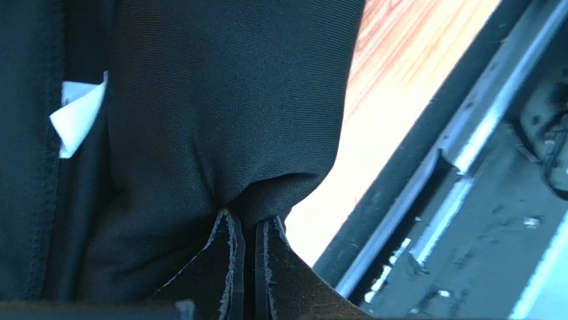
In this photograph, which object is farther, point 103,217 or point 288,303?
point 103,217

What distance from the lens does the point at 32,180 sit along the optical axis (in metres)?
0.14

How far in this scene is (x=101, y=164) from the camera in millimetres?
149

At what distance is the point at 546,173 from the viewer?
281 millimetres

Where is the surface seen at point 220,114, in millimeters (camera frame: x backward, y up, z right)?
(-137, 14, -20)

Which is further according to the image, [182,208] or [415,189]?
[415,189]

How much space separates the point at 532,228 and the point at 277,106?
230 mm

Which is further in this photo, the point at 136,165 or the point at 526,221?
the point at 526,221

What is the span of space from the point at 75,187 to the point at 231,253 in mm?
73

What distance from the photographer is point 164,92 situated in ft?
0.45

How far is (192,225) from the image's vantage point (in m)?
0.14

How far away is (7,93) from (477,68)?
10.14 inches

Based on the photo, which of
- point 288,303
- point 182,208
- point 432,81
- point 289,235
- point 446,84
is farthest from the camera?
point 446,84

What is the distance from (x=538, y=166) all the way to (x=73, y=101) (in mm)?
275

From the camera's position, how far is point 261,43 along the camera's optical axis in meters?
0.14

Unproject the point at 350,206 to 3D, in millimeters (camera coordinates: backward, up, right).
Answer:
(-220, -23, 32)

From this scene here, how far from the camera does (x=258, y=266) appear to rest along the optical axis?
9.8cm

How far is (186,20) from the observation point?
0.448ft

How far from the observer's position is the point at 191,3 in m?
0.14

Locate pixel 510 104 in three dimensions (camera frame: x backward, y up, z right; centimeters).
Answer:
(-27.6, 3.3, 13.3)

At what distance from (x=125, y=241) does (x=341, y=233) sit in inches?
4.52

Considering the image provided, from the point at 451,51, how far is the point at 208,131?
0.16m

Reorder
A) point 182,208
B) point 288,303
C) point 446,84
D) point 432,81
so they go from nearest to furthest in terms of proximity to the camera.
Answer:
point 288,303, point 182,208, point 432,81, point 446,84
